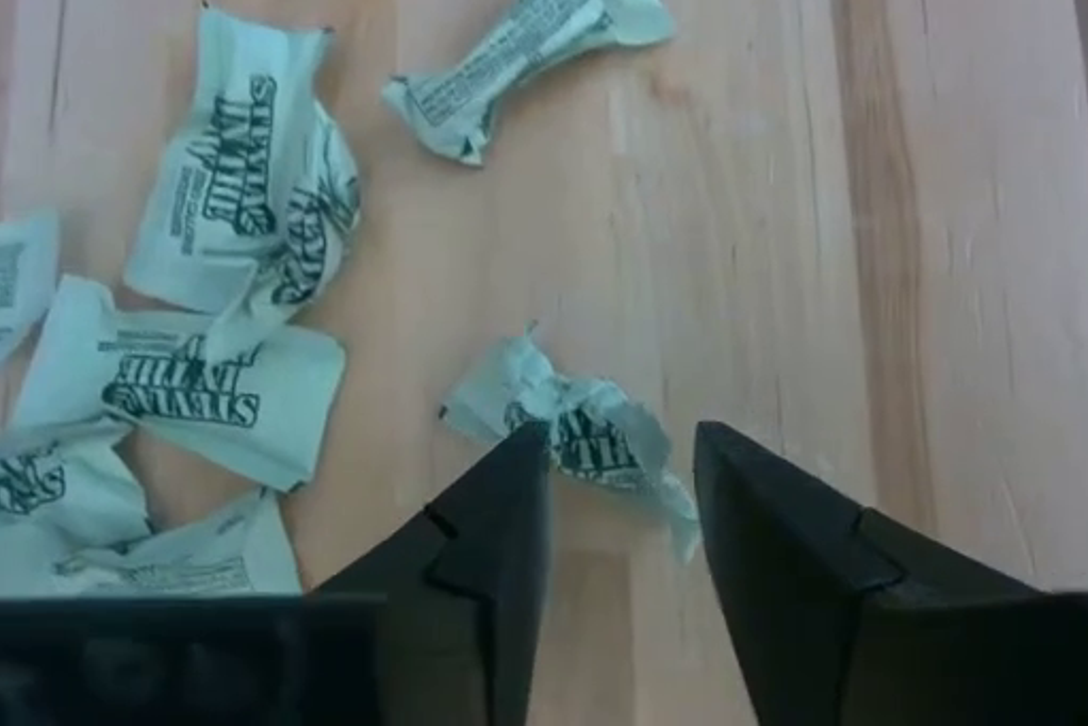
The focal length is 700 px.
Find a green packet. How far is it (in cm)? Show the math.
Pixel: (241, 409)
Opposite edges: (166, 440), (196, 316)
Size in pixels = √((196 - 166)² + (440 - 316)²) = 128 px
Actual size ≈ 2.5 cm
Depth = focal length · actual size / size in pixels = 700 · 2.5 / 128 = 13.7 cm
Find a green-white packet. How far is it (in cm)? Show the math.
Pixel: (610, 441)
Opposite edges: (571, 473), (618, 390)
Size in pixels = √((618 - 571)² + (473 - 390)²) = 95 px
Actual size ≈ 1.7 cm
Depth = focal length · actual size / size in pixels = 700 · 1.7 / 95 = 12.5 cm
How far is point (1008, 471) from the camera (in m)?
0.118
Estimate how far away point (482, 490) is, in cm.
8.0
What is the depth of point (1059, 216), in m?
0.122
